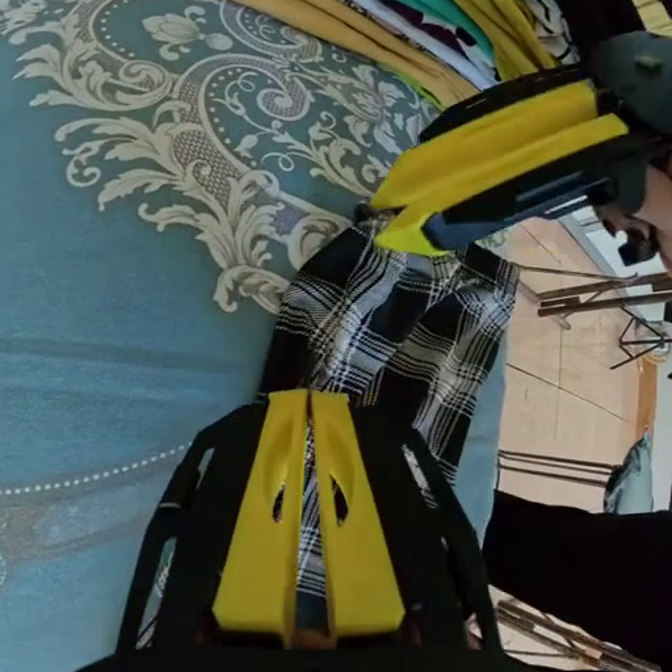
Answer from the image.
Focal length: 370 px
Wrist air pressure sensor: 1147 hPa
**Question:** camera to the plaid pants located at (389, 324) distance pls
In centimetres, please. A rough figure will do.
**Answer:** 24

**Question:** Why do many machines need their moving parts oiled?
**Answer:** Oil reduces friction and wear between parts that rub together.

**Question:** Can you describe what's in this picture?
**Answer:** Two yellow and black grippers are working with a piece of black and white clothing on a blue patterned cover, with a pile of colorful fabrics nearby.

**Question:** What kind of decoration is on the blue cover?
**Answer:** It has pale, swirling leaf and flower designs.

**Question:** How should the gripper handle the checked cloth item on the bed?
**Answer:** Pinch an edge and lift gently.

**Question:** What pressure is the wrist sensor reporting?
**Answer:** The wrist sensor reports 1147 hPa.

